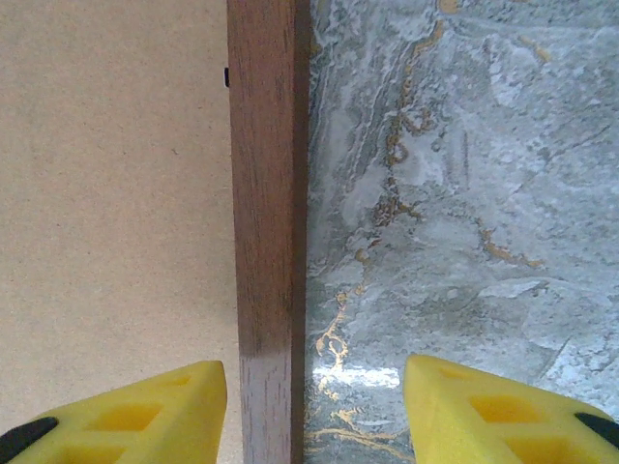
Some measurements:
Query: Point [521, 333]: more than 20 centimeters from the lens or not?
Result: No
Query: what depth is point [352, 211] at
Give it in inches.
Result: It's roughly 4 inches from the lens.
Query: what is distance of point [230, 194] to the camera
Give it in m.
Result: Estimated at 0.11 meters.
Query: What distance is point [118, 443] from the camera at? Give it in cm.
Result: Approximately 6 centimeters.
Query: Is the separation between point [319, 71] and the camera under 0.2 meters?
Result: Yes
